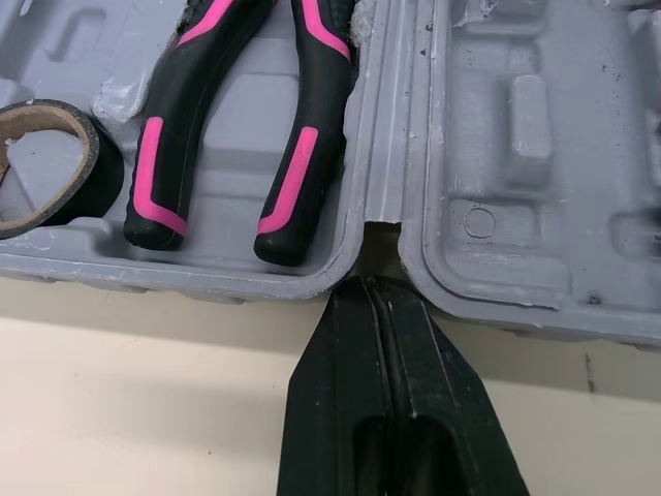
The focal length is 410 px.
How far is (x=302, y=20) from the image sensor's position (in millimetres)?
110

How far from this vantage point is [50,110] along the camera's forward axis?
0.112m

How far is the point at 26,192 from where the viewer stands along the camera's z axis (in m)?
0.109

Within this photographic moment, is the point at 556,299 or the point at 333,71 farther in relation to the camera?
the point at 333,71

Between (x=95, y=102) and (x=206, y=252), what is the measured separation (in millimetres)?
54

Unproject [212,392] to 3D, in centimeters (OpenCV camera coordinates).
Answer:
(-2.9, 3.5, 9.7)

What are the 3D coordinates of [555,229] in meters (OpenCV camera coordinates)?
(0.053, -0.005, 0.096)

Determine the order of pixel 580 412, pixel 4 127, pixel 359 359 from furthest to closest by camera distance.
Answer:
pixel 4 127
pixel 580 412
pixel 359 359

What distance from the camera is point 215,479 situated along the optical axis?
0.091 m

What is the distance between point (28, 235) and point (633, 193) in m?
0.147

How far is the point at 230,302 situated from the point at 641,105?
0.379ft

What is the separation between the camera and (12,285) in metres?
0.109

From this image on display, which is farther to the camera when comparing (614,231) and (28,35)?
(28,35)

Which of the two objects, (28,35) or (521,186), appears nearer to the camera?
(521,186)

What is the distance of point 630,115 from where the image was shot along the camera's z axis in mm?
104

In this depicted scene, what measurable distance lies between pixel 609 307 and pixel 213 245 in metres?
0.093

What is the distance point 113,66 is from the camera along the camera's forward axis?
113 millimetres

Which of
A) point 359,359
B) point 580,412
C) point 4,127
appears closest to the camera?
point 359,359

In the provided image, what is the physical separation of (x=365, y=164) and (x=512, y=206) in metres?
0.038

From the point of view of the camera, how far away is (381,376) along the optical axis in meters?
0.064

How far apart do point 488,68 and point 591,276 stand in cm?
6.0

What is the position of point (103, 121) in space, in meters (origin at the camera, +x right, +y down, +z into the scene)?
(-0.063, -0.035, 0.110)

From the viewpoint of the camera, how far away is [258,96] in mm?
115
